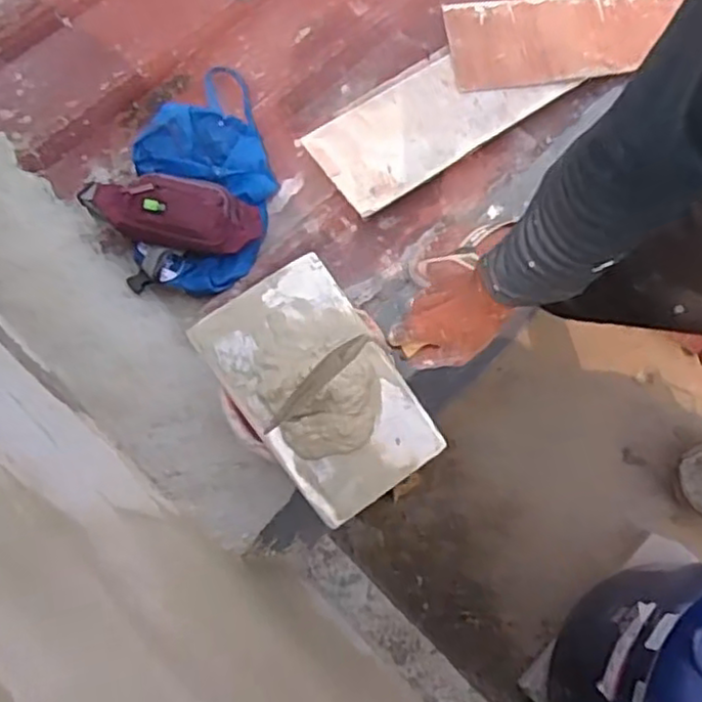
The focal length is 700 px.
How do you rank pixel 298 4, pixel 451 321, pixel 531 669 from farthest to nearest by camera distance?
1. pixel 531 669
2. pixel 298 4
3. pixel 451 321

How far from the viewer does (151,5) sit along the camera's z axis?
1.458m

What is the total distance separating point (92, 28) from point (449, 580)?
161.7 centimetres

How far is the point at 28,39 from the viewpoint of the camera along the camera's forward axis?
1422 millimetres

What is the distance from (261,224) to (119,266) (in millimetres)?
260

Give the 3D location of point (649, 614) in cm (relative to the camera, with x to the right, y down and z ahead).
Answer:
(57.0, 50.3, 134.5)

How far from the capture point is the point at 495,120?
4.346ft

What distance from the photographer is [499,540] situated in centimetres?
201.9

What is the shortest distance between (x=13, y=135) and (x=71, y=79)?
0.534 ft

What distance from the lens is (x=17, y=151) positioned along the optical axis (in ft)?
4.285

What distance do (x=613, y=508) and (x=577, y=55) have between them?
4.200 ft

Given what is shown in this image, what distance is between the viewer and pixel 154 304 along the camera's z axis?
3.957ft

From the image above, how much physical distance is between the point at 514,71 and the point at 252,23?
545 millimetres

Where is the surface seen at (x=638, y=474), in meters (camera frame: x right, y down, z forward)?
(0.845, 0.363, 2.073)

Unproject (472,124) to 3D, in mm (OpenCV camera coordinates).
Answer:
(228, -426, 1323)

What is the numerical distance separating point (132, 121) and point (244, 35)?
0.966 ft

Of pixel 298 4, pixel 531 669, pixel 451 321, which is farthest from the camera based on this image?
pixel 531 669

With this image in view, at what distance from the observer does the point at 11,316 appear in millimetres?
1107

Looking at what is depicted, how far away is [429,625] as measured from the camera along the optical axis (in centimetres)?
188.8

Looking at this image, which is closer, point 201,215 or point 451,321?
point 451,321

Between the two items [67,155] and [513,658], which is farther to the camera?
[513,658]

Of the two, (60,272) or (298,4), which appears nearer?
(60,272)

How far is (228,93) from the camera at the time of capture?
137.4 cm
